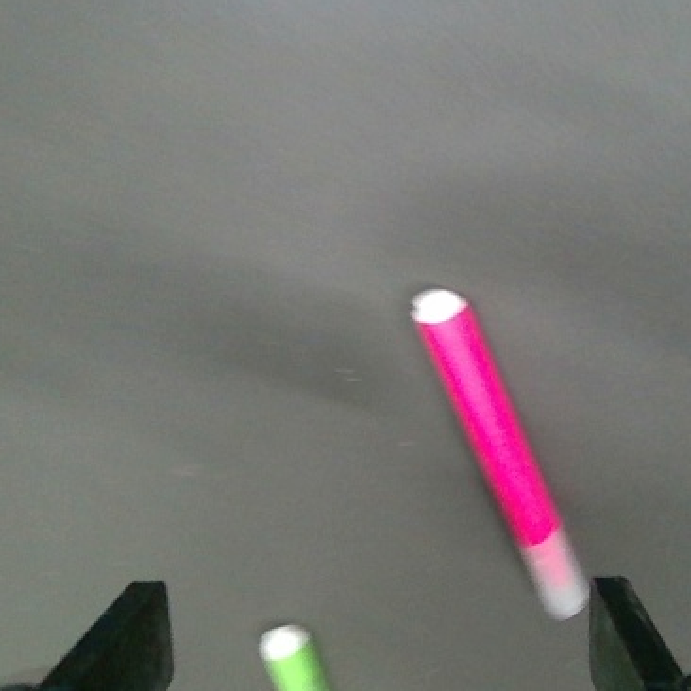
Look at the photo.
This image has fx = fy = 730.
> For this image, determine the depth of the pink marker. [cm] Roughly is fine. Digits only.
23
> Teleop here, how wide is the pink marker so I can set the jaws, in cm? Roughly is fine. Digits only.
2
